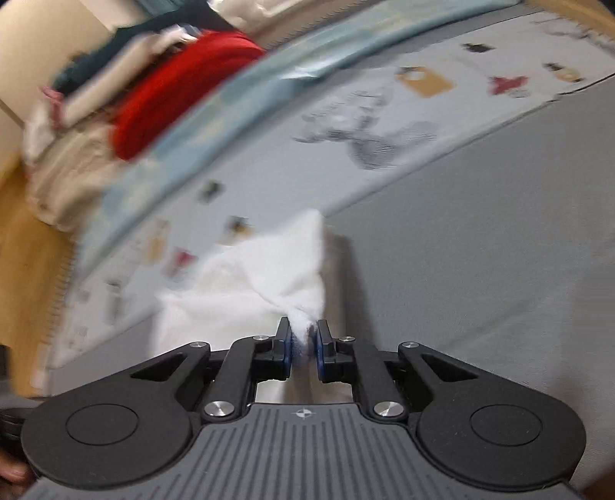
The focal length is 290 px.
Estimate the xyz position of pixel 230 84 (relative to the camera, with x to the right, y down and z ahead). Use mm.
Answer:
(-207, -480, 672)

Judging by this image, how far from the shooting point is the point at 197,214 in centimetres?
52.5

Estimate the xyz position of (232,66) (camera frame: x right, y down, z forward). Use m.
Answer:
(-0.202, -0.532, 0.650)

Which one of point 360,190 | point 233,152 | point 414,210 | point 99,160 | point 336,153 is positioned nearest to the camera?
point 414,210

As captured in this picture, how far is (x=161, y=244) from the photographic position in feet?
1.820

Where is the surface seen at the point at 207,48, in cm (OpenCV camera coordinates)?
(-27.9, -59.7, 62.3)

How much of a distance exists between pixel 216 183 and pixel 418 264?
0.441m

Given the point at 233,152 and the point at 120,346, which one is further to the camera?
the point at 233,152

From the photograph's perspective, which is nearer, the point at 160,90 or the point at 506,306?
the point at 506,306

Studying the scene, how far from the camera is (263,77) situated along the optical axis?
65.7cm

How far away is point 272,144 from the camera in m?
0.510

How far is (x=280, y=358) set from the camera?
0.302 feet

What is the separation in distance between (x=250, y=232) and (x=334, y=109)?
27.3 centimetres

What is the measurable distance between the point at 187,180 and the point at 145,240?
17.9 centimetres

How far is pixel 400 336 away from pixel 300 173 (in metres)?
0.284

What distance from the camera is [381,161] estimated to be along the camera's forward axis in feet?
1.131

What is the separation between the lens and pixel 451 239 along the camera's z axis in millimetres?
246

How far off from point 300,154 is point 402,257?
26.4 centimetres

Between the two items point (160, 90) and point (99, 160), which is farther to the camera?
point (99, 160)

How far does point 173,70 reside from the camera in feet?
2.072

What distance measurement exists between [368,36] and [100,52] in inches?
36.92

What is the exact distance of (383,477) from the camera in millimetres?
38

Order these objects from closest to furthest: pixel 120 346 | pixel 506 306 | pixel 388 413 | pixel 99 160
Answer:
pixel 388 413 < pixel 506 306 < pixel 120 346 < pixel 99 160
